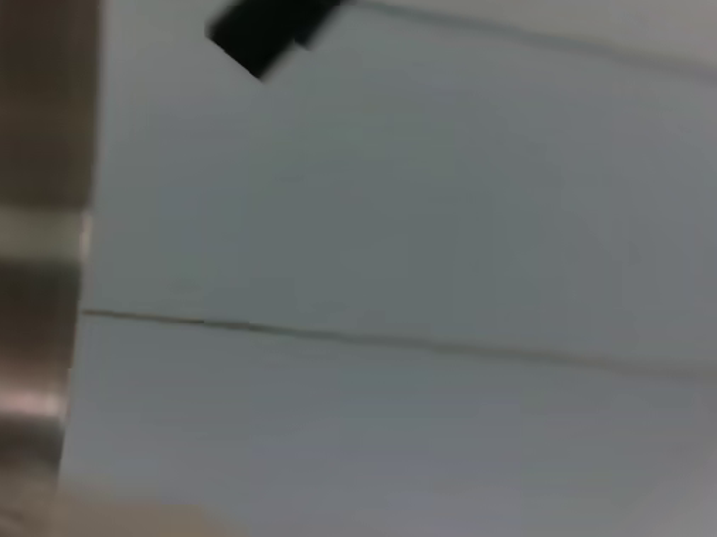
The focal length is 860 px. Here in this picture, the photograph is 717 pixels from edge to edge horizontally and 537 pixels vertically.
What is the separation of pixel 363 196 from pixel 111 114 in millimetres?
200

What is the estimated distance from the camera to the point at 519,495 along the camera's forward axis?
529 mm

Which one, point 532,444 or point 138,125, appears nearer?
point 532,444

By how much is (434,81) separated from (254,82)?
0.542 feet

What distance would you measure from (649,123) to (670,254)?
0.531 ft

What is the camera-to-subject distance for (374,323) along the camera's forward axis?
0.58m

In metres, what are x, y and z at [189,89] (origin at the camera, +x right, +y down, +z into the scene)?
(-0.135, -0.143, 0.684)

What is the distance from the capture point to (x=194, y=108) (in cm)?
67.1

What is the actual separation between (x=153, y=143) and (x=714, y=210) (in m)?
0.47

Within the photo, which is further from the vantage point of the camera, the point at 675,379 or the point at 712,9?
the point at 712,9

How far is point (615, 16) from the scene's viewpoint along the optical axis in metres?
0.86

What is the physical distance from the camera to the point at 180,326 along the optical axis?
0.55 m

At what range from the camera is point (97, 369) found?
513mm

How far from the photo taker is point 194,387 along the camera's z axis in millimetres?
521

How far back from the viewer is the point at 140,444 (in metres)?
0.49

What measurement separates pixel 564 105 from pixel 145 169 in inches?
15.40

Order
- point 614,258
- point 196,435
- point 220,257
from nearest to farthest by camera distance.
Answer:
point 196,435, point 220,257, point 614,258

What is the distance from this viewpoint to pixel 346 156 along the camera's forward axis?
679mm

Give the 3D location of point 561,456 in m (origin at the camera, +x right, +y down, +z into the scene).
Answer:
(0.130, 0.120, 0.553)

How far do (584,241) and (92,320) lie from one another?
1.244 ft

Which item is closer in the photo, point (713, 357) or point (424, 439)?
point (424, 439)

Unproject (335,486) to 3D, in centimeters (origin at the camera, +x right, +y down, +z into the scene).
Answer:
(-1.4, 12.7, 50.2)

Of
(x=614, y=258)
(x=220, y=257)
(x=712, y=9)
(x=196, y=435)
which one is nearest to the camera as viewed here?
(x=196, y=435)
